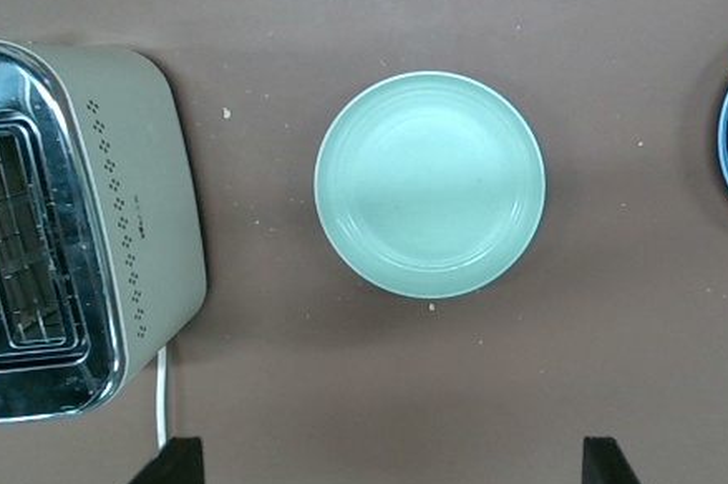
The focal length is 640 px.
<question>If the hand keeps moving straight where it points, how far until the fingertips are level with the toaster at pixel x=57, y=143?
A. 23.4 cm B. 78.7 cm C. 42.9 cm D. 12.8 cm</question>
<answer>A.</answer>
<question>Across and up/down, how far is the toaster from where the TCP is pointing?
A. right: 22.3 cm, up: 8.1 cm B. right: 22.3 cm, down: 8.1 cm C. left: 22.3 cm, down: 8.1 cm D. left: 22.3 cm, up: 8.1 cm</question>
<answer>D.</answer>
